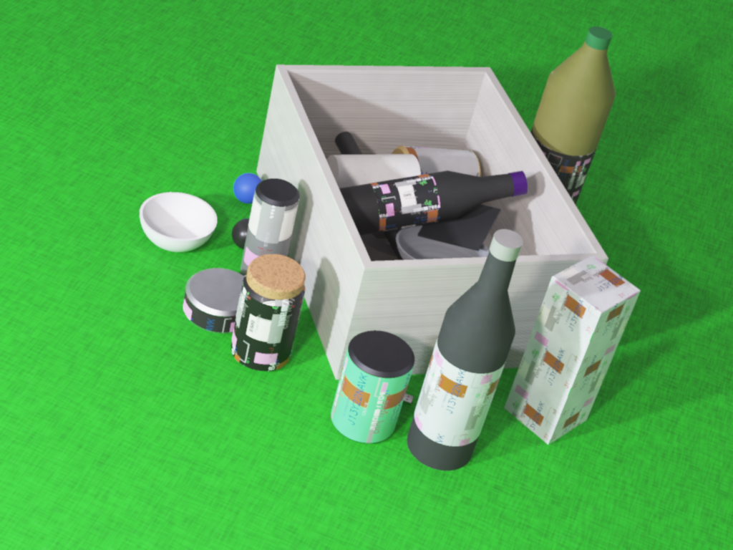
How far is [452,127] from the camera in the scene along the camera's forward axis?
2.003 metres

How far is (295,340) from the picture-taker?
1726 millimetres

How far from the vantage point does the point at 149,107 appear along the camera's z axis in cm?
203.6

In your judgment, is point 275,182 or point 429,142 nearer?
point 275,182

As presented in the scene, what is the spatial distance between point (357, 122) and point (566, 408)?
524mm

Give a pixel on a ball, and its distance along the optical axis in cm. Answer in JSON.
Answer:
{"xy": [246, 187], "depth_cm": 188.4}

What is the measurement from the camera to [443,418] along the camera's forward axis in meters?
1.563

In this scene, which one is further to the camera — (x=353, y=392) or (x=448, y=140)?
(x=448, y=140)

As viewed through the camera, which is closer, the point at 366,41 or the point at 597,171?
the point at 597,171

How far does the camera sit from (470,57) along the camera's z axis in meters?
2.319

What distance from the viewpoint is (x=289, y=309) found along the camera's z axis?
161.4 centimetres

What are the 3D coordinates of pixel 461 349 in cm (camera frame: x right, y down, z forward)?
(9.8, 7.6, 150.3)

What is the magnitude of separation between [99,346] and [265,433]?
0.719 feet

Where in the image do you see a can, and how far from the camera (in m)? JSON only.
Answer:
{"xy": [213, 299], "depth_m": 1.699}

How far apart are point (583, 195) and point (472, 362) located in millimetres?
643

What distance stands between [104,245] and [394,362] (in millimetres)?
436

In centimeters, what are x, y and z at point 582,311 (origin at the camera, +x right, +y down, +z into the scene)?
(23.2, 4.0, 156.6)

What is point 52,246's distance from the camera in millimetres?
1768

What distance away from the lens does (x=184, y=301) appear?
1.716m
